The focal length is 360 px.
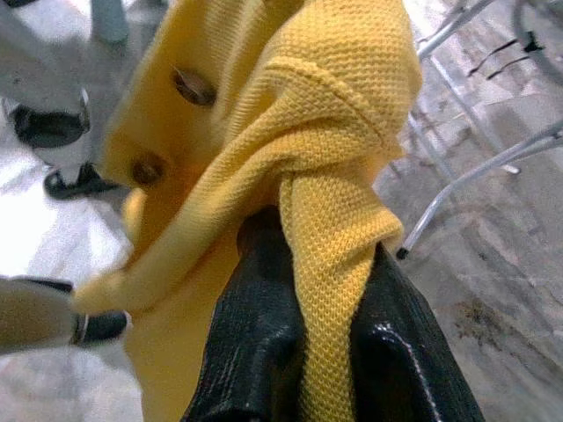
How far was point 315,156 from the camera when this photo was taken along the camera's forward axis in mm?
63

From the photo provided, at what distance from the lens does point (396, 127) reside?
6.6cm

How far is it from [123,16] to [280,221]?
3.426ft

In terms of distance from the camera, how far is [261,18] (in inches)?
3.21

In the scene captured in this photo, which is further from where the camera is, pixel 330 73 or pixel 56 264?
pixel 56 264

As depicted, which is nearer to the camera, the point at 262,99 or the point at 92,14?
the point at 262,99

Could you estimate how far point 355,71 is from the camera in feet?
0.20

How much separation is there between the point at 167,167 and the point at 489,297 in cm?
110.5

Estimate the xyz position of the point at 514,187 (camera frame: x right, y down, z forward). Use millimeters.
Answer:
(753, -61, 1153)

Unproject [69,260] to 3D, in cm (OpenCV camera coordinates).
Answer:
(-44.1, 11.3, 74.6)

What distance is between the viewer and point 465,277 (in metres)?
1.00

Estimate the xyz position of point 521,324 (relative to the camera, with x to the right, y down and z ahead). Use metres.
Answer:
(0.676, 0.334, 1.006)

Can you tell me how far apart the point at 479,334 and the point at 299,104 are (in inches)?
43.50

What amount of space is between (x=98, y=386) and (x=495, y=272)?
41.17 inches

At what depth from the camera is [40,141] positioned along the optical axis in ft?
1.57

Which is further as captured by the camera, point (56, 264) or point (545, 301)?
point (545, 301)

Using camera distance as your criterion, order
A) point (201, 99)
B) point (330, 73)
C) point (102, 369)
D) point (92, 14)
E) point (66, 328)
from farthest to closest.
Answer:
1. point (92, 14)
2. point (102, 369)
3. point (66, 328)
4. point (201, 99)
5. point (330, 73)

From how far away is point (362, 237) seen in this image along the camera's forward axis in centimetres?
6.3

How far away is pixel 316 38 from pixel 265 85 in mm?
12

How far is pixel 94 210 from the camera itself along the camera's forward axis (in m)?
0.79

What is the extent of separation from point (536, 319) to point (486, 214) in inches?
12.72

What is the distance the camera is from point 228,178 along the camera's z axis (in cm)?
7.8

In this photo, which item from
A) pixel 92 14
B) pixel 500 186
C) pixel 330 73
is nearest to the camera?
pixel 330 73
